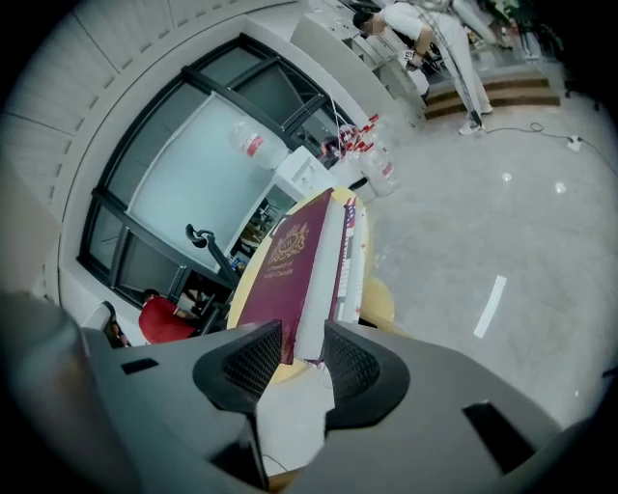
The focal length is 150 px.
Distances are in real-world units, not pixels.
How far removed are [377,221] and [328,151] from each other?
53.92 inches

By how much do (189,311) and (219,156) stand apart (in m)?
1.91

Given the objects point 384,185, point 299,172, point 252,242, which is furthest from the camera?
point 252,242

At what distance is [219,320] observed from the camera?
79.5 cm

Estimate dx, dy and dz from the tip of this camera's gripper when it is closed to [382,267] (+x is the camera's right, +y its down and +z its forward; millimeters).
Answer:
(514, 70, 803)

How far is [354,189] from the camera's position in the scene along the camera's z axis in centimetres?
133.5

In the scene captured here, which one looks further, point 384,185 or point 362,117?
point 362,117

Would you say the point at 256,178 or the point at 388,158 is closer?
the point at 388,158

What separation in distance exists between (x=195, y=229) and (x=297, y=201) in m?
1.11

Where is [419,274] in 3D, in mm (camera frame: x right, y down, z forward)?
(632, 142, 699)

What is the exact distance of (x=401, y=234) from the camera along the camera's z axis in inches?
35.90

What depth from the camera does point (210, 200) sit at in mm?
1326

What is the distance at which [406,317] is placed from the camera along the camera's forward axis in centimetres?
63.9

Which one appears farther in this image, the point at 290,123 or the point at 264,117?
the point at 290,123

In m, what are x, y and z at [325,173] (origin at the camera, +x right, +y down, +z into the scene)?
(0.152, -0.605, 1.084)

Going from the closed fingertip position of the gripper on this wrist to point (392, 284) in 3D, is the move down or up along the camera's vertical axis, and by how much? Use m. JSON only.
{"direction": "down", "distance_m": 0.158}

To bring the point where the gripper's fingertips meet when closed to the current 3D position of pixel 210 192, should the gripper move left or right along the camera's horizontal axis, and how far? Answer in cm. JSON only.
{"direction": "left", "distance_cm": 98.1}

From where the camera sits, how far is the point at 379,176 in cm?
108.7

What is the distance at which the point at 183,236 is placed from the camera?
4.227ft

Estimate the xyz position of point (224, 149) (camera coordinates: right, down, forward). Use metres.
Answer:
(-0.855, -1.045, 1.236)

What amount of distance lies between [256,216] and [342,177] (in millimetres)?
1070

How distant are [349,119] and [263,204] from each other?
5.196ft

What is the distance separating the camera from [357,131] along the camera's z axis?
1440 millimetres

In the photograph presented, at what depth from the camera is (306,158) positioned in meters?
1.00

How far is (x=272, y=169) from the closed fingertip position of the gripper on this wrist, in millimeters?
1221

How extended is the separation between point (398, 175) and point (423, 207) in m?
0.53

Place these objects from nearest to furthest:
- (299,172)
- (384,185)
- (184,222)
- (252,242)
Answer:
(299,172) < (384,185) < (184,222) < (252,242)
